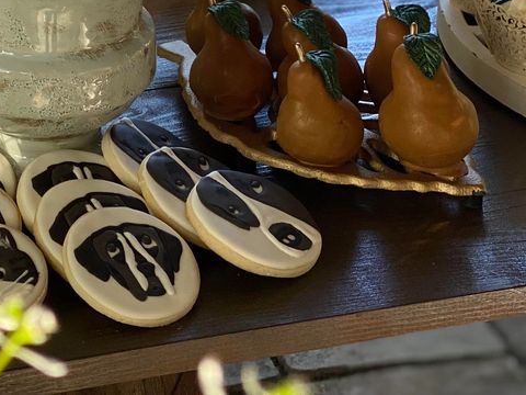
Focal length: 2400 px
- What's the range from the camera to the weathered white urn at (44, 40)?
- 131.7 centimetres
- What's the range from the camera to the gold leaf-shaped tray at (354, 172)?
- 133.6 centimetres
